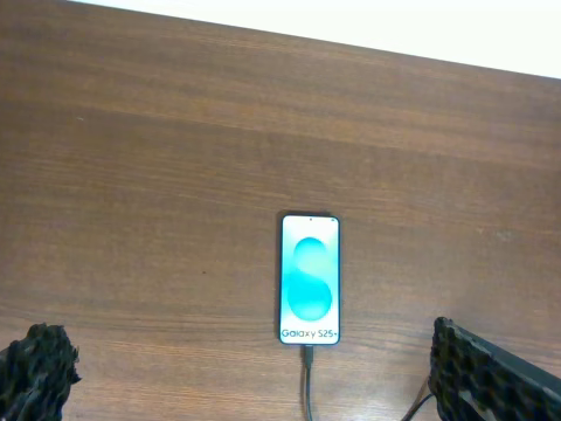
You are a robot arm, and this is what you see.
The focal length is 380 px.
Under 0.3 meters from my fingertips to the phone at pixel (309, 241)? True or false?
False.

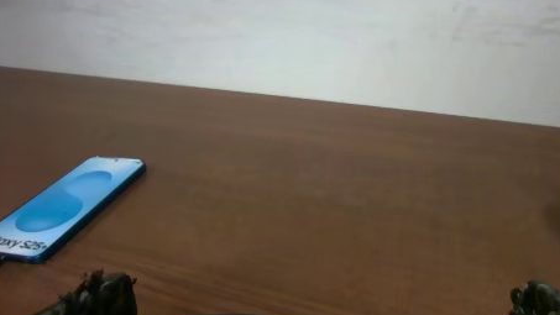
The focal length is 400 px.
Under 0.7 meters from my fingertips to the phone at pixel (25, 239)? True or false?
True.

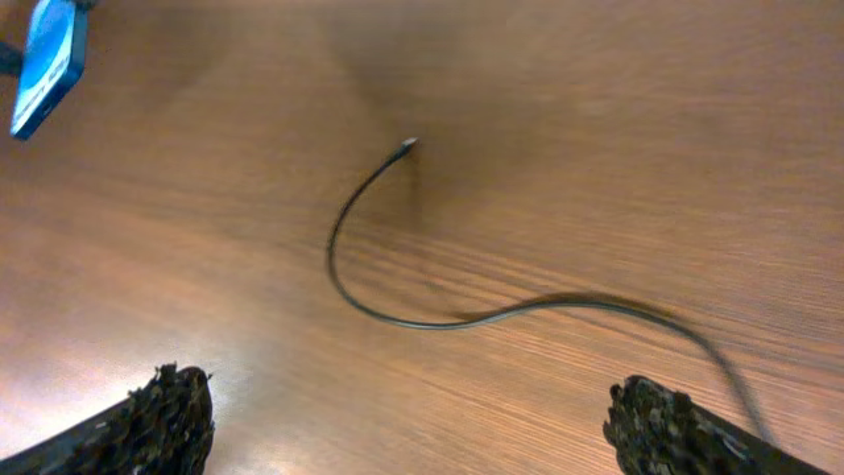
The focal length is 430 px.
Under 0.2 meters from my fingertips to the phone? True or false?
False.

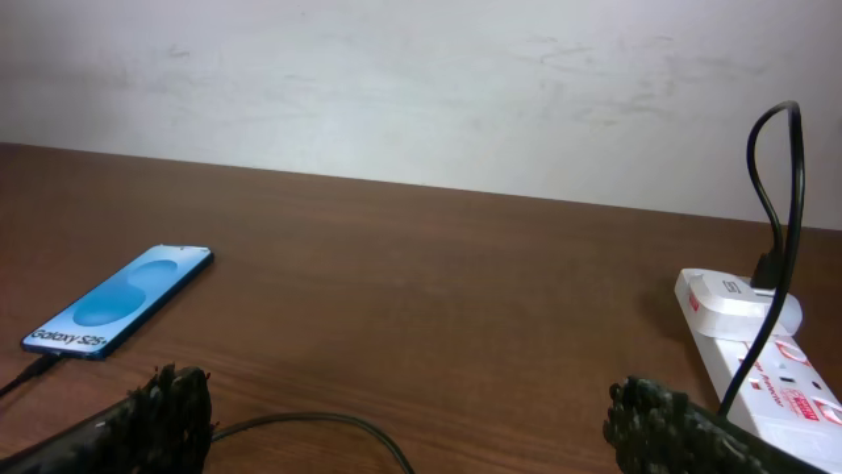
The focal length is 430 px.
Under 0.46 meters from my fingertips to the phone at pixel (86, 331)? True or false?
True.

